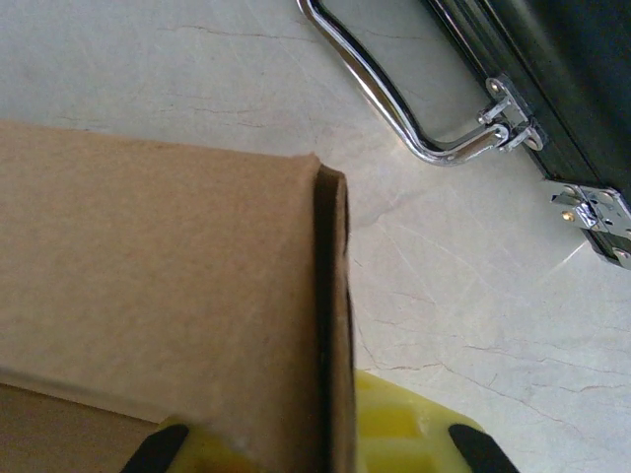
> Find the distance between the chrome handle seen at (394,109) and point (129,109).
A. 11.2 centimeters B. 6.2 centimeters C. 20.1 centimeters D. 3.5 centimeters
A.
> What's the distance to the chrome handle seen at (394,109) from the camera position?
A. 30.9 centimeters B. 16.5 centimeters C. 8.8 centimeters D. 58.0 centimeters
B.
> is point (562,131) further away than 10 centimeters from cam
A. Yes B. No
A.
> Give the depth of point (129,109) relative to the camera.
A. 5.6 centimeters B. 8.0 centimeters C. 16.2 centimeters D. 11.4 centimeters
C.
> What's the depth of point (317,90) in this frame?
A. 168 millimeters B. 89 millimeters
A.
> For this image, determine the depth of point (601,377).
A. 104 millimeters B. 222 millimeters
B.
